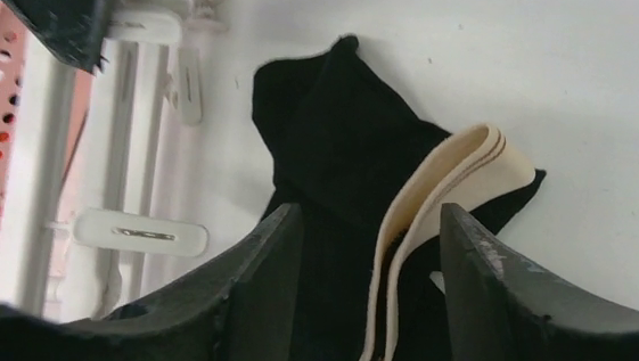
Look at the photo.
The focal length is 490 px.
Input: Is the surface at <320, 182> nearer the camera than the surface at <213, 92>, or is it the reverse?
Output: The surface at <320, 182>.
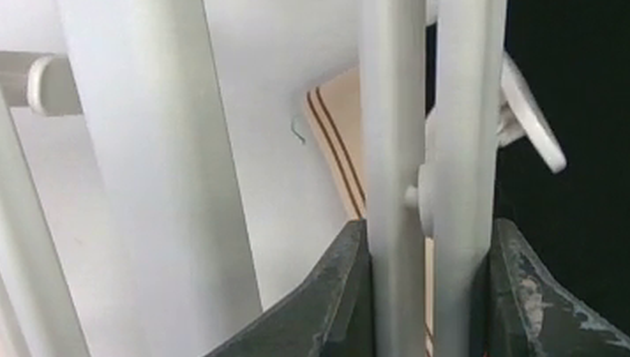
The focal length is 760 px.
Input: Is the surface at <230, 297> nearer the camera than the surface at <482, 122>, or is it the reverse?
Output: The surface at <482, 122>.
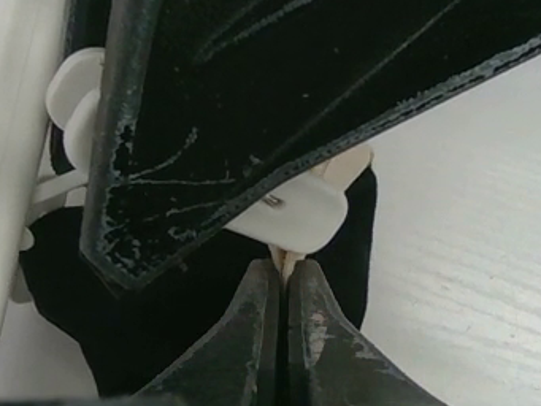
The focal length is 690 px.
Input: Is the surface at <230, 8> nearer the camera than the surface at <30, 127>, or is it the reverse?
Output: The surface at <230, 8>.
